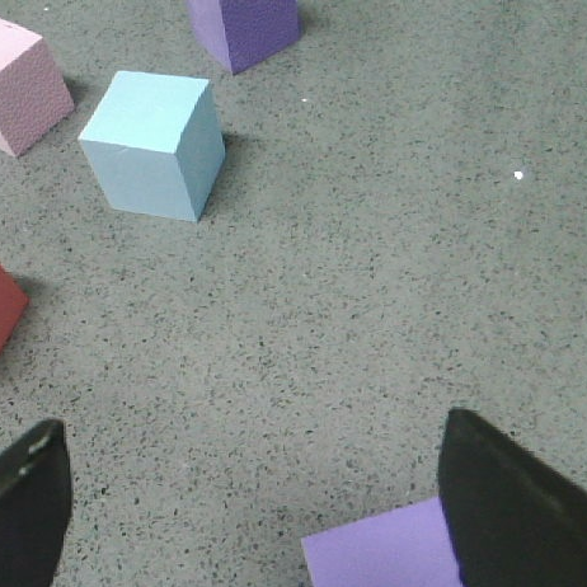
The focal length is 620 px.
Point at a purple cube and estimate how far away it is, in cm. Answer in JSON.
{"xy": [240, 32], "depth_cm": 43.6}
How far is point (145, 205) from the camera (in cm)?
39.0
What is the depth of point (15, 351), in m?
0.35
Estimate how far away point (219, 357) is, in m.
0.34
